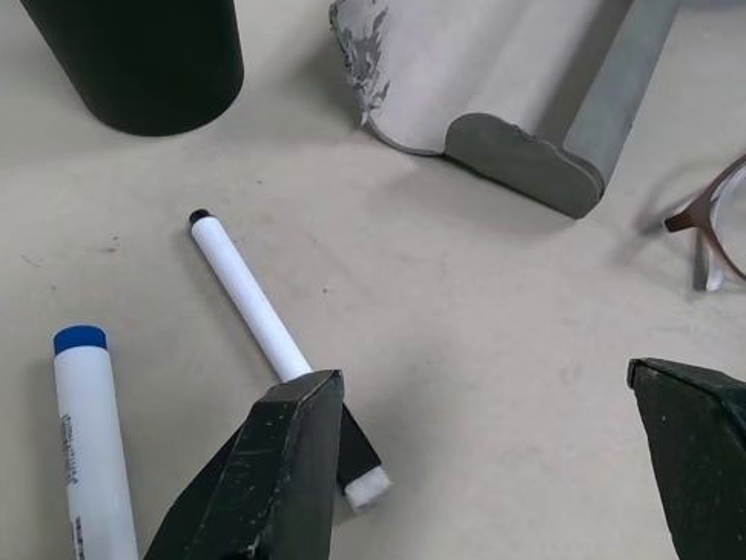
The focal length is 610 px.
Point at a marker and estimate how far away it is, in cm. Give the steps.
Location: (105, 537)
Edges: (67, 496), (128, 489)
Size in the image = √((128 − 67)² + (496 − 489)²) = 61 px
Physical size ≈ 1.3 cm
Depth = focal length × physical size / size in the image = 610 × 1.3 / 61 = 13.0 cm
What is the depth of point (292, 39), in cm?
22.6
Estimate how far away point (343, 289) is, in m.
0.180
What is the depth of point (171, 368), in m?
0.164
